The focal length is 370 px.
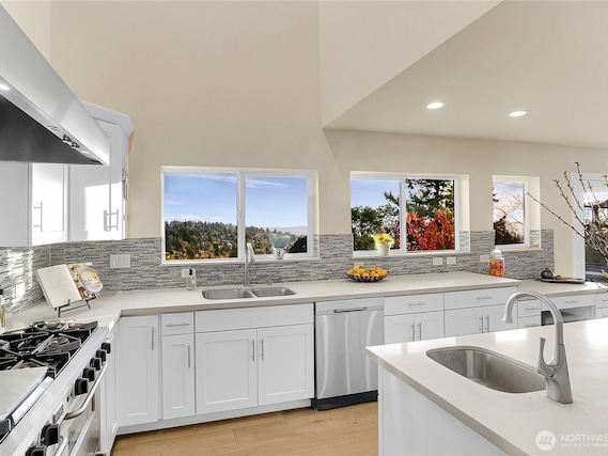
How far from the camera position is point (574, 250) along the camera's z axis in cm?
457

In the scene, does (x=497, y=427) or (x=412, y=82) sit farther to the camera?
(x=412, y=82)

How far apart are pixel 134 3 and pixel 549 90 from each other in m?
3.24

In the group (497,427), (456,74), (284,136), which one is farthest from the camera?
(284,136)

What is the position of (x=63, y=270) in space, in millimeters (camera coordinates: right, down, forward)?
(-1523, 270, 2291)

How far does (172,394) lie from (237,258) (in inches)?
49.8

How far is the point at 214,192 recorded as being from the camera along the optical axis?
335 centimetres

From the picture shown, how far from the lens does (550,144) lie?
14.6ft

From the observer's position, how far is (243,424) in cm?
260

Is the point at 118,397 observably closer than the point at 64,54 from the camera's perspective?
Yes

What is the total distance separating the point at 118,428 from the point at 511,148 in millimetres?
4599

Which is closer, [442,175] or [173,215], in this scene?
[173,215]

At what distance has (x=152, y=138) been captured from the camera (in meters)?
3.06

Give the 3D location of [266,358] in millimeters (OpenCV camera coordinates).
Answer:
(-270, 935, 2645)

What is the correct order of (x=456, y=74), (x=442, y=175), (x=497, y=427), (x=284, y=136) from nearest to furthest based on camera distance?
1. (x=497, y=427)
2. (x=456, y=74)
3. (x=284, y=136)
4. (x=442, y=175)

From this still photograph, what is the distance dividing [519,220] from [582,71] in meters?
2.58

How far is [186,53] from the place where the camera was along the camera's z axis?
3172mm

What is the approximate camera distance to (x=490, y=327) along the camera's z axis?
3.27m

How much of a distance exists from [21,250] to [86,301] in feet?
1.67

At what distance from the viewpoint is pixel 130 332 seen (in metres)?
2.36

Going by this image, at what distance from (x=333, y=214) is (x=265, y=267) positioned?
837mm

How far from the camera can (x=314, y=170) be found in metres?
3.51

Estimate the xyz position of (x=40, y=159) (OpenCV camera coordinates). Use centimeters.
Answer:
(-113, -29, 154)
